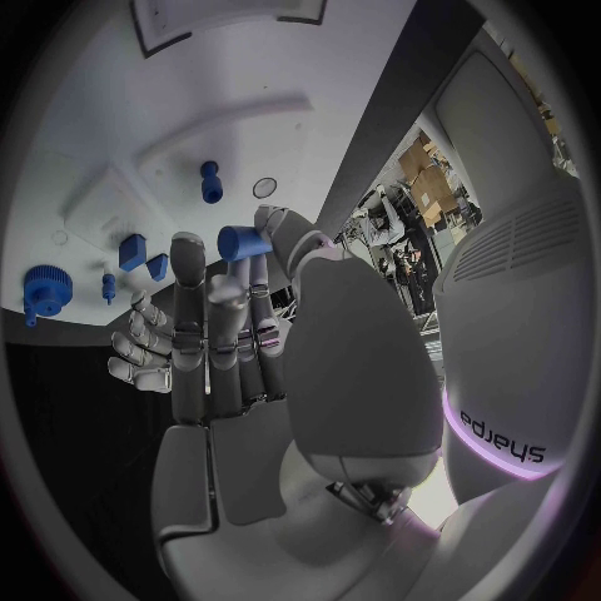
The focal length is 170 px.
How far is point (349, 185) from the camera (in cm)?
19.8
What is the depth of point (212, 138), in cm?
7.2
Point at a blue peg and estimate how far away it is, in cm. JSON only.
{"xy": [210, 183], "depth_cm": 8.3}
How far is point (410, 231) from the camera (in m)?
2.09
